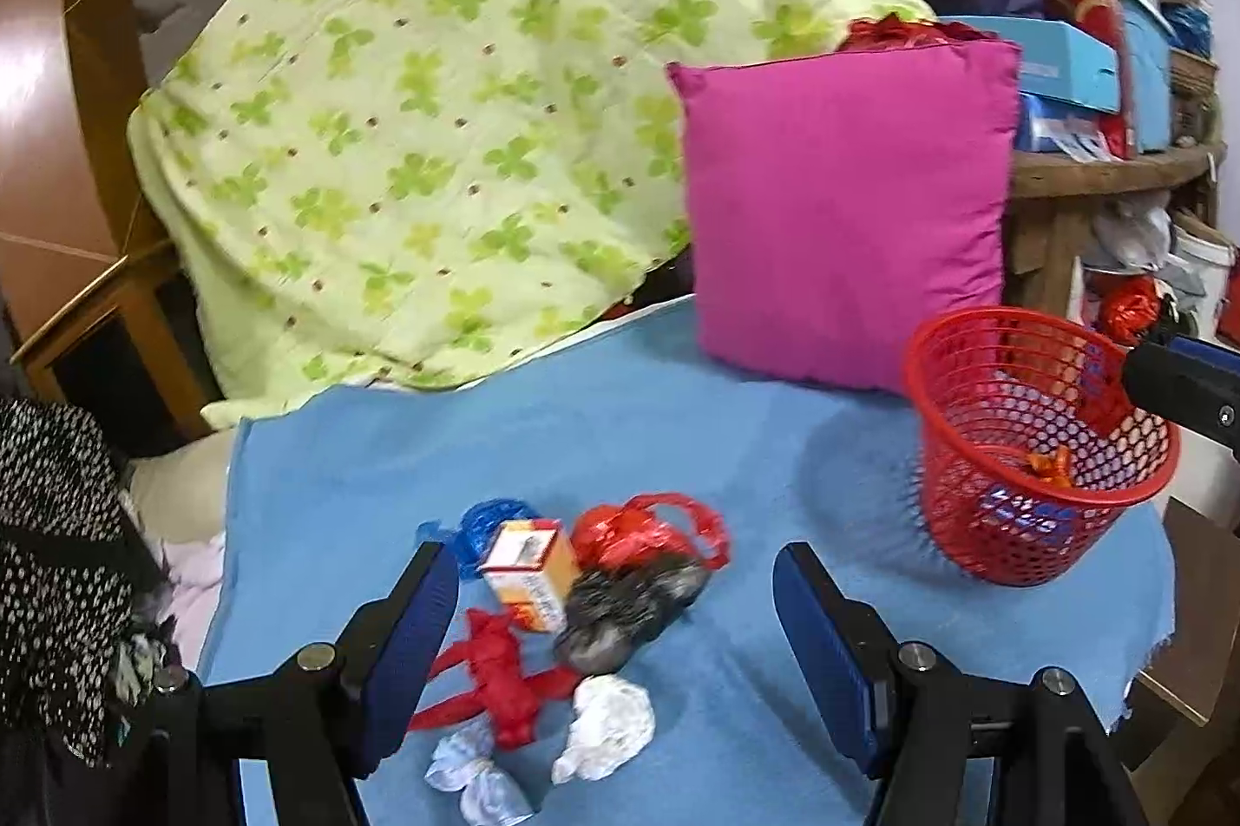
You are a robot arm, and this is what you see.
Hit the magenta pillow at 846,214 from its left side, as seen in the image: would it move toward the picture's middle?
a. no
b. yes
a
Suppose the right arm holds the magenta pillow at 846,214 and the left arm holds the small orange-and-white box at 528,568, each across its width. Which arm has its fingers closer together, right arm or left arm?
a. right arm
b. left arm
b
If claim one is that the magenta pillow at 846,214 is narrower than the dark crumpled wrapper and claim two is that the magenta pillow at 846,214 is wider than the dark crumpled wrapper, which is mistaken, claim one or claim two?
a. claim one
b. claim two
a
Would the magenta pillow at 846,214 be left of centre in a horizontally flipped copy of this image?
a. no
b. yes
b
